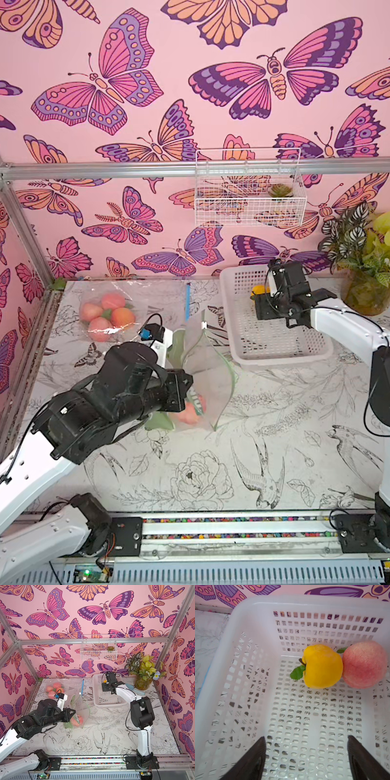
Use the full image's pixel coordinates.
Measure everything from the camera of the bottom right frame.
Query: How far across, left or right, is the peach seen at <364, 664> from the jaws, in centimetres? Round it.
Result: 8 centimetres right.
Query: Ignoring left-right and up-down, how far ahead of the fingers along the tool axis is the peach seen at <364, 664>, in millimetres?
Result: 88 millimetres.
